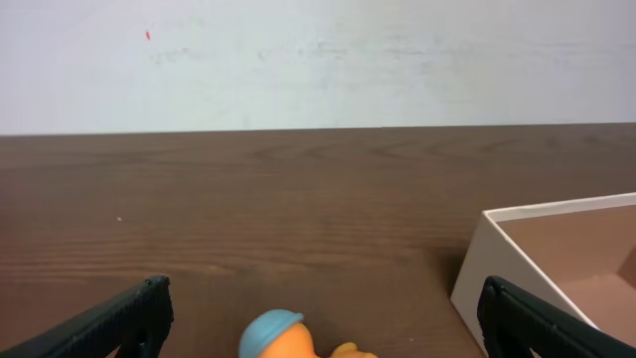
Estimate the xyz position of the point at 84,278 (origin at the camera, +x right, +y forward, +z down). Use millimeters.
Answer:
(-224, 304, 94)

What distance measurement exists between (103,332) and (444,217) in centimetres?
38.8

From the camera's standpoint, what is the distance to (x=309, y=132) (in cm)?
60.4

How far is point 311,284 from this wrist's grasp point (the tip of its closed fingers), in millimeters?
221

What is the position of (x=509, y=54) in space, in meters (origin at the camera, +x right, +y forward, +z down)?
(0.339, 0.575, -0.225)

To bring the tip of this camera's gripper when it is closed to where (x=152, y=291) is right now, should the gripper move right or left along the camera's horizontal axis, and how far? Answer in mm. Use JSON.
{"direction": "left", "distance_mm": 44}

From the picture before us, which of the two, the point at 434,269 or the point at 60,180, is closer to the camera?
the point at 434,269

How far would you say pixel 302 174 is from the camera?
477 mm

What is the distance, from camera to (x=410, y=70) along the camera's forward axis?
1.878ft

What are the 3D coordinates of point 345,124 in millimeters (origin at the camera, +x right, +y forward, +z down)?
(47, 617, -104)

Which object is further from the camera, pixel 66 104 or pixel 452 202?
pixel 66 104

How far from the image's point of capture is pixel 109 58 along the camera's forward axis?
51.4cm

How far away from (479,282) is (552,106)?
56.8cm

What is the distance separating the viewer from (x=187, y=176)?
1.520 feet

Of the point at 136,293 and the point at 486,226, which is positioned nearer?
the point at 136,293

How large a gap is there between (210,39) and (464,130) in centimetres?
49.2

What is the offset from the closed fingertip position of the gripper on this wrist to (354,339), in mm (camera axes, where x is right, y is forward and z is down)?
(28, 165, 96)

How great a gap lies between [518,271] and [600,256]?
0.555 ft

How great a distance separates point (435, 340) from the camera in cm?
26.1

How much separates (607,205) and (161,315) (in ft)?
1.11

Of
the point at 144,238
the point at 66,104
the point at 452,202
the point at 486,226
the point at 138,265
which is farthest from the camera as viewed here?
the point at 66,104

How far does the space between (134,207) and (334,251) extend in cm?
25.5

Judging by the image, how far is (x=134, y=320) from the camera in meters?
0.08

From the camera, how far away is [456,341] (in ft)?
0.85

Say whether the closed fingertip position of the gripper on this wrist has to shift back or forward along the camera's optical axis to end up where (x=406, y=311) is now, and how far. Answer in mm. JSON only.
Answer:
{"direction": "forward", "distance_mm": 188}

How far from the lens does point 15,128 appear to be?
0.56 metres

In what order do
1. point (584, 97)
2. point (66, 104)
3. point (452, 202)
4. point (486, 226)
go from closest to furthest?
1. point (486, 226)
2. point (452, 202)
3. point (66, 104)
4. point (584, 97)
